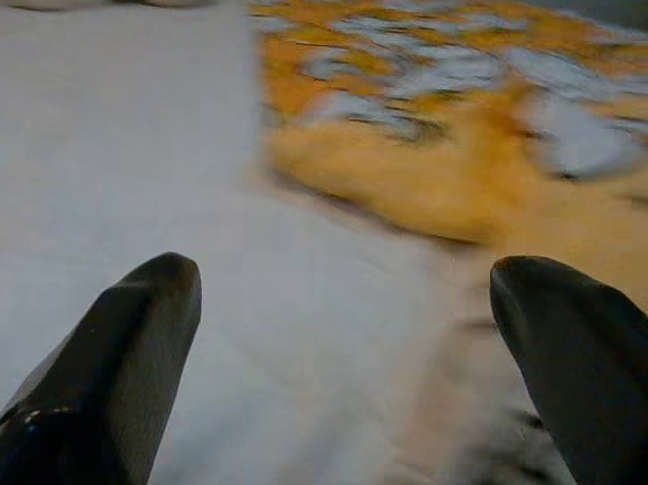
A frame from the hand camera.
The z-distance from the camera to the spot at pixel x=351, y=255 is 13 inches.
The z-distance from the camera to the spot at pixel x=353, y=53 is 30 inches.
Of the spot at pixel x=637, y=196 and the spot at pixel x=250, y=412, nearest the camera position is the spot at pixel x=250, y=412.
Relative to the camera, the spot at pixel x=426, y=470 sits at a depth of 10 inches.
Seen from the camera, the spot at pixel x=168, y=142 lies at a depth of 18 inches.
